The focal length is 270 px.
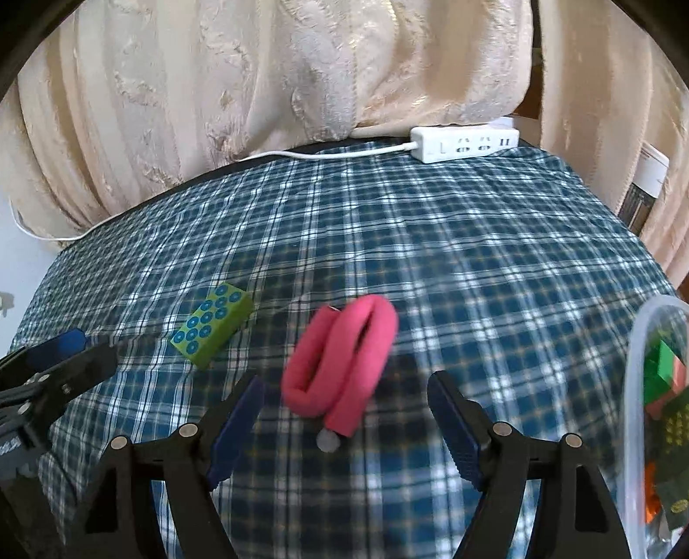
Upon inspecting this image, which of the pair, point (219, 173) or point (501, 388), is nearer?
point (501, 388)

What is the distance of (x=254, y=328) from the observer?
0.554 ft

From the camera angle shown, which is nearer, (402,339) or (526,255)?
(402,339)

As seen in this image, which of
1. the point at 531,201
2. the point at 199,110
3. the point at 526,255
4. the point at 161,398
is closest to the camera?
the point at 161,398

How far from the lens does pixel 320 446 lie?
0.372 ft

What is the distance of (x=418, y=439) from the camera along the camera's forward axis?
10.9cm

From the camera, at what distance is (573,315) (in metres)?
0.136

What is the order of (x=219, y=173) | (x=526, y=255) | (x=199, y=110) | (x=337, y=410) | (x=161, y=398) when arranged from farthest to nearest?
1. (x=219, y=173)
2. (x=199, y=110)
3. (x=526, y=255)
4. (x=161, y=398)
5. (x=337, y=410)

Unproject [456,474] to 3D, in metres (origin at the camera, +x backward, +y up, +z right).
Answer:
(-0.093, -0.090, 0.053)

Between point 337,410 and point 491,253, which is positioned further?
point 491,253

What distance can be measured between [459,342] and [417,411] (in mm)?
48

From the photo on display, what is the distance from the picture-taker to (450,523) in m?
0.076

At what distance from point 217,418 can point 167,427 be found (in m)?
0.098

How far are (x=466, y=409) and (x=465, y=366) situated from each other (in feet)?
0.199

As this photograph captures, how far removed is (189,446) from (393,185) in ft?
0.931

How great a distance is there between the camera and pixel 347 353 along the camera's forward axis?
0.404 feet

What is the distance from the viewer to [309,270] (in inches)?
7.86

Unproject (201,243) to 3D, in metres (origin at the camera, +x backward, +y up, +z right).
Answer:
(-0.259, 0.042, -0.153)

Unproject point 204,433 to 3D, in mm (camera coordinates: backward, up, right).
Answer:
(-65, -46, -44)

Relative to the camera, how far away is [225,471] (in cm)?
5.9

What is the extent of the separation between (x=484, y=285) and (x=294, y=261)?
14.3 cm

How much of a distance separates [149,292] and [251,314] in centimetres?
13.9

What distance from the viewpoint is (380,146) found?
0.363 metres
